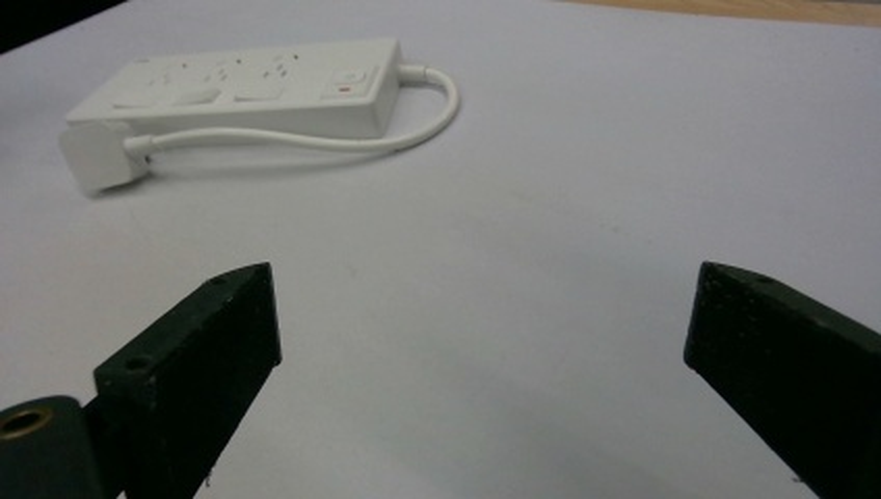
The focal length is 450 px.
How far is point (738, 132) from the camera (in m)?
0.236
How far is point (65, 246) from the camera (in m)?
0.243
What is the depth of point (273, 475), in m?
0.148
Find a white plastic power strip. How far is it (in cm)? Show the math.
Pixel: (306, 96)
Opposite edges: (63, 133), (450, 78)
Span in the image = √((450 − 63)² + (133 − 78)²) = 391 px
True span ≈ 22.8 cm
Depth = focal length × true span / span in the image = 450 × 22.8 / 391 = 26.2 cm
